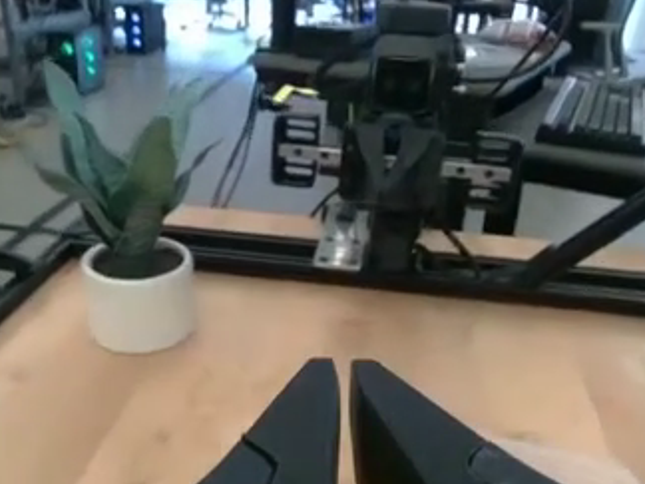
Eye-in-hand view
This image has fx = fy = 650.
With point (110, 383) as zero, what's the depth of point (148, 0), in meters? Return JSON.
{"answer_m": 4.202}
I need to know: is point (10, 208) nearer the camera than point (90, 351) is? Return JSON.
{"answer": false}
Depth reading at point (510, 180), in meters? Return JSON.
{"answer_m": 0.498}
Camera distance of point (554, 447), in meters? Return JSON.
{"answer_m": 0.475}
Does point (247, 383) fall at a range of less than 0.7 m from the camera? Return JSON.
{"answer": true}
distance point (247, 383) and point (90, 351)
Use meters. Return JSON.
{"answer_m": 0.146}
